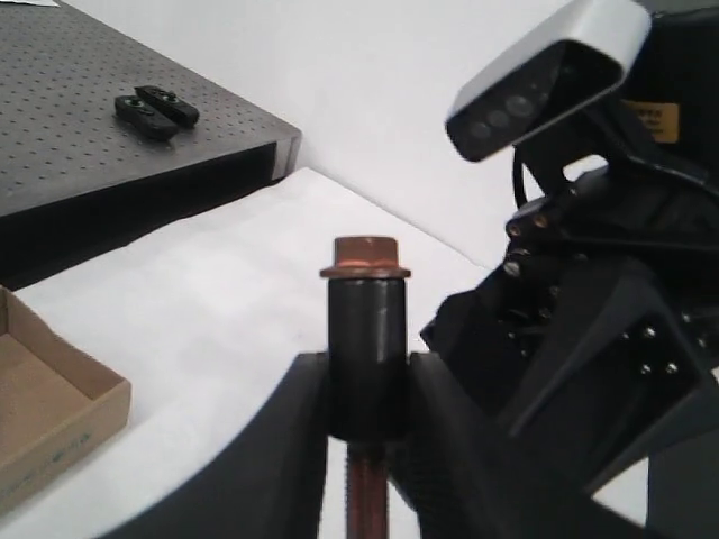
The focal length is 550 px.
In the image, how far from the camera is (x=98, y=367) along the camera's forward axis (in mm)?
423

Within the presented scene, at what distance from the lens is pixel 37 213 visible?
546 millimetres

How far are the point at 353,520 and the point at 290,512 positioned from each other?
56 millimetres

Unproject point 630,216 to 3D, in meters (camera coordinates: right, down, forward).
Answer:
(0.075, -0.008, 0.156)

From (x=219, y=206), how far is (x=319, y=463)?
69.3cm

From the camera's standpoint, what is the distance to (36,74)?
2.503 feet

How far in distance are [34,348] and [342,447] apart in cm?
26.9

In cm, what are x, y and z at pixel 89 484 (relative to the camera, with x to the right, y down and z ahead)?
(-19.0, 16.8, 39.4)

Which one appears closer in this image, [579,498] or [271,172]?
[579,498]

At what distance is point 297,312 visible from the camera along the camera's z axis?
61.0cm

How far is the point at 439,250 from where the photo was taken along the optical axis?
820 mm

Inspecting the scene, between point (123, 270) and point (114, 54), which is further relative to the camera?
point (114, 54)

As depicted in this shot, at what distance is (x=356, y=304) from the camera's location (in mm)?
112

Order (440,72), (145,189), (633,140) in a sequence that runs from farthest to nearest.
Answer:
(440,72)
(145,189)
(633,140)

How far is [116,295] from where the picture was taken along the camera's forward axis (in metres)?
0.551

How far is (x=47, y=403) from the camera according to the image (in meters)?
0.432

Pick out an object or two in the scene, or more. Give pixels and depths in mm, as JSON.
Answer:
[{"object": "sleeve", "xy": [365, 338], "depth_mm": 111}, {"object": "plain white wall", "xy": [371, 67], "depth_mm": 790}]

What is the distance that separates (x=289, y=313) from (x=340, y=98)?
0.379 meters
